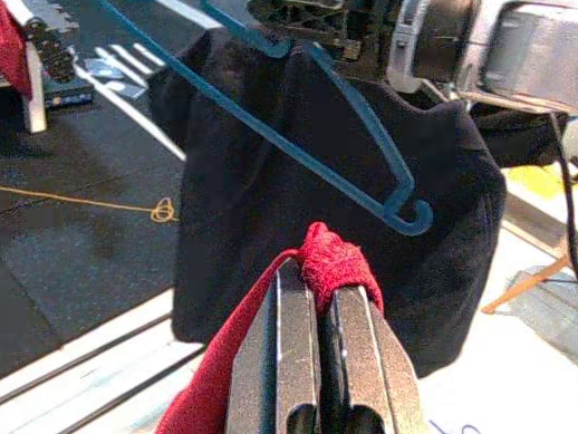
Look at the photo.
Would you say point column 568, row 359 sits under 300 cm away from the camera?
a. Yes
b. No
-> a.
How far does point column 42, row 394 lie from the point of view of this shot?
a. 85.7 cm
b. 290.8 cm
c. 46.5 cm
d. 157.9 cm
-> a.
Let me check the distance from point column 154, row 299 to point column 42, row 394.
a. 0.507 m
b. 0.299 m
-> b.
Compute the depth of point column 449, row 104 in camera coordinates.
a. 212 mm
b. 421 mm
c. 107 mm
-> b.
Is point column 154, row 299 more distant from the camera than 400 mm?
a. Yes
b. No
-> a.
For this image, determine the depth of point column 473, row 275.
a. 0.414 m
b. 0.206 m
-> a.
